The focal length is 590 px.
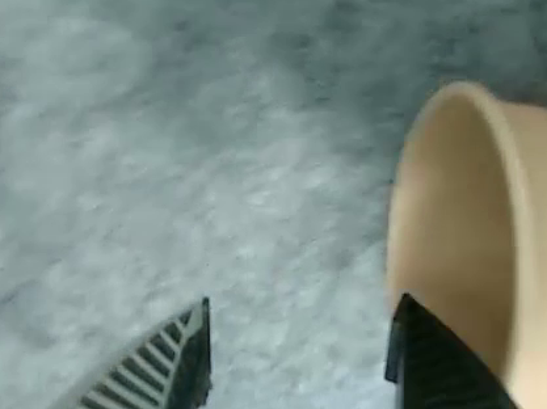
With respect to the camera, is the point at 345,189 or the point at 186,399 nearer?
the point at 186,399

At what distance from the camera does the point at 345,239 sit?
0.18 m

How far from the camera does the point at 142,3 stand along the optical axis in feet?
0.55

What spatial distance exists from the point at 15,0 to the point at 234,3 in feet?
0.20

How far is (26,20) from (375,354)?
14.9 centimetres

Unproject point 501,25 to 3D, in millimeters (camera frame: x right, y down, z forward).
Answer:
(61, -48, 161)

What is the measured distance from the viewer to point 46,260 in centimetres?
19.7

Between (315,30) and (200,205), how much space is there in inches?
2.46

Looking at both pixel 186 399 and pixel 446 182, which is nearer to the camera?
pixel 186 399

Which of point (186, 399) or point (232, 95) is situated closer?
point (186, 399)

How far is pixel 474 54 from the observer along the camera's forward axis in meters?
0.16

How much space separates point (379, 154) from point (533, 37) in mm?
51

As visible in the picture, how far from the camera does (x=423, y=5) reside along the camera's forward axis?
16.0 cm

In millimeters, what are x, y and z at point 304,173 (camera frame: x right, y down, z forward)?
(9, -9, 178)

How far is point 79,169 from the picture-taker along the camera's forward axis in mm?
185

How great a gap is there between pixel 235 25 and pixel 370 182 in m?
0.06

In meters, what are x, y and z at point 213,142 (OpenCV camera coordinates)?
(-0.018, -0.019, 0.178)

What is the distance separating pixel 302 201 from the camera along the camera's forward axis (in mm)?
181

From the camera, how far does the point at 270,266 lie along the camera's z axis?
0.19 metres

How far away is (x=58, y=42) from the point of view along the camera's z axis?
0.17m
